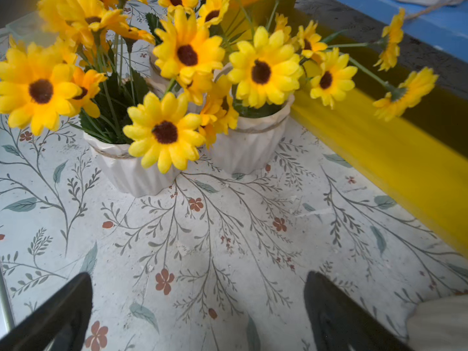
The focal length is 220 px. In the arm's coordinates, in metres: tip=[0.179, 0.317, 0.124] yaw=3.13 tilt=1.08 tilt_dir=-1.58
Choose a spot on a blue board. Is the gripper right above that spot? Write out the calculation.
Blue board: pixel (460, 38)
Where the gripper would land: (202, 307)
Gap right in the picture ≈ 0.175 m
Gap up in the picture ≈ 0.140 m
Picture right, in the arm's axes = (cos(yaw), sin(yaw)) = (cos(3.13), sin(3.13)) = (-1.000, 0.012)
Picture up, in the arm's axes = (-sin(yaw), cos(yaw)) = (-0.012, -1.000)
Move = gap right × picture right + gap up × picture up = 0.175 × (-1.000, 0.012) + 0.140 × (-0.012, -1.000) = (-0.177, -0.138) m
Goal = tip + move = (0.179, 0.317) + (-0.177, -0.138) = (0.002, 0.179) m
Distance to move = √((-0.177)² + (-0.138)²) = 0.224 m
Lined up (within 0.02 m)? 0.224 ≥ 0.02, so no
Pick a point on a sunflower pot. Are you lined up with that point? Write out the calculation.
Sunflower pot: pixel (138, 181)
Where the gripper would land: (202, 307)
Gap right in the picture ≈ -0.064 m
Gap up in the picture ≈ 0.094 m
Picture right, in the arm's axes = (cos(yaw), sin(yaw)) = (cos(3.13), sin(3.13)) = (-1.000, 0.012)
Picture up, in the arm's axes = (-sin(yaw), cos(yaw)) = (-0.012, -1.000)
Move = gap right × picture right + gap up × picture up = -0.064 × (-1.000, 0.012) + 0.094 × (-0.012, -1.000) = (0.063, -0.095) m
Goal = tip + move = (0.179, 0.317) + (0.063, -0.095) = (0.242, 0.222) m
Distance to move = √(0.063² + (-0.095)²) = 0.114 m
Lined up (within 0.02 m)? 0.114 ≥ 0.02, so no
